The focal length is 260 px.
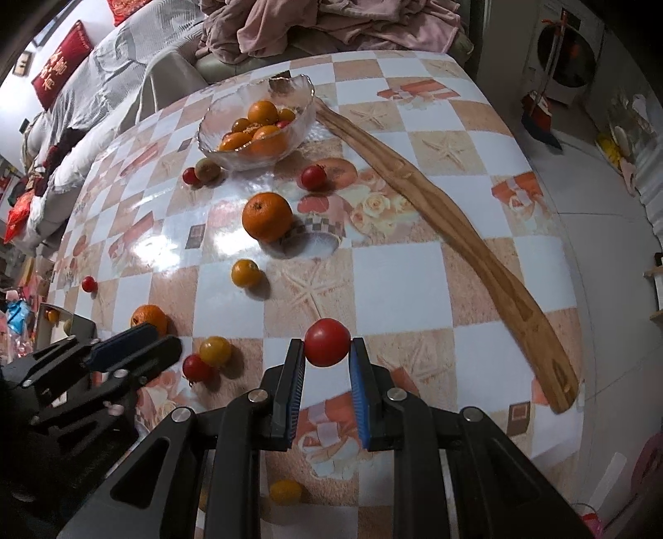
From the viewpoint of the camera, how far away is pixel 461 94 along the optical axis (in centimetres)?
21.7

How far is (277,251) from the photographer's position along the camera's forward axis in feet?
0.637

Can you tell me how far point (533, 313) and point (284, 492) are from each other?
208mm

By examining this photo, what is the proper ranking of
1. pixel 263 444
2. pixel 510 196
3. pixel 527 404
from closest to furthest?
pixel 263 444 < pixel 527 404 < pixel 510 196

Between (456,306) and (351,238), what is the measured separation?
3.55 inches

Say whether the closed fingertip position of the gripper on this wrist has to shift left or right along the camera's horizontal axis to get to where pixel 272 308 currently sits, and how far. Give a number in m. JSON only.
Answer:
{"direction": "left", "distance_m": 0.039}

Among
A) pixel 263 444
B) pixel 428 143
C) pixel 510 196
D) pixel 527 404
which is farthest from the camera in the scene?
pixel 428 143

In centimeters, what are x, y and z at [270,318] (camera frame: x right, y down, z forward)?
(-3.9, 2.5, 17.8)

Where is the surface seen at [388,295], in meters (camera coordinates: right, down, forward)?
(0.042, 0.009, 0.168)

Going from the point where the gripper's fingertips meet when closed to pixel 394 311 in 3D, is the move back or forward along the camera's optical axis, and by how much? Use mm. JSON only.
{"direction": "forward", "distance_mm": 35}

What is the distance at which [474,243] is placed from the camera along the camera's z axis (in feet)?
0.510

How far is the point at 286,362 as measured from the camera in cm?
9.9

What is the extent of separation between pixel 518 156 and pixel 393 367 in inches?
9.38

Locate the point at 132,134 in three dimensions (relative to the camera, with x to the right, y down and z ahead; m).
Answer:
(-0.400, -0.308, 0.346)

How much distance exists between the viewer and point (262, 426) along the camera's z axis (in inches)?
2.72

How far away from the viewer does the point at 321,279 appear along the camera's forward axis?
0.592 ft

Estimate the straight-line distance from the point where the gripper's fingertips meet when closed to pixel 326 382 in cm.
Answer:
4.0

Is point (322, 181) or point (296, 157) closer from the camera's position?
point (322, 181)

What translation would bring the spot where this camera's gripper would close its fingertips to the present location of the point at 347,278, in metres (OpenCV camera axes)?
(0.015, -0.039, 0.048)

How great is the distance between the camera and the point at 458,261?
0.544 feet

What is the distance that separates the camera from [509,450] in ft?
0.152

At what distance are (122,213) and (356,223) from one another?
12.57 inches

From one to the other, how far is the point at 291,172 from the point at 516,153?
0.759 feet

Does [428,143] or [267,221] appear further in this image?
[428,143]

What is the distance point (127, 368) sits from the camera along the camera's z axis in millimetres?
99

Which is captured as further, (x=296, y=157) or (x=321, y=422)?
(x=296, y=157)

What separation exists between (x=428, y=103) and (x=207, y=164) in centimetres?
25.1
